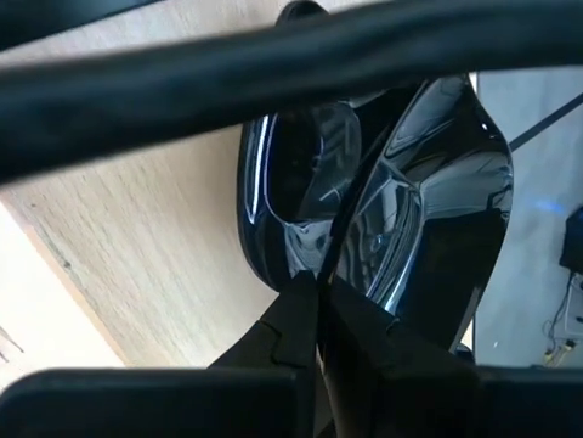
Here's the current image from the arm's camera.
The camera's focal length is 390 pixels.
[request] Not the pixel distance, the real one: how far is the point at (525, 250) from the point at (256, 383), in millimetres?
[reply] 3230mm
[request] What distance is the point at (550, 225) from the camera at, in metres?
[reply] 2.898m
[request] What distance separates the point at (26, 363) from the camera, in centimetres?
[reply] 26.3cm
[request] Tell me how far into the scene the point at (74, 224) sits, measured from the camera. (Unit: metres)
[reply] 0.113m
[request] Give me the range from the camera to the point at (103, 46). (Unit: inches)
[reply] 8.9in
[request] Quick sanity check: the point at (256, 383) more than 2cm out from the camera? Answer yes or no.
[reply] yes
